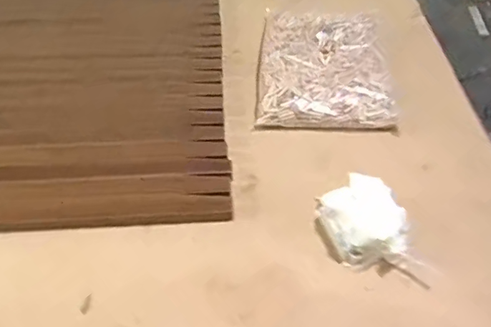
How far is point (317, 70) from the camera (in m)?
0.947
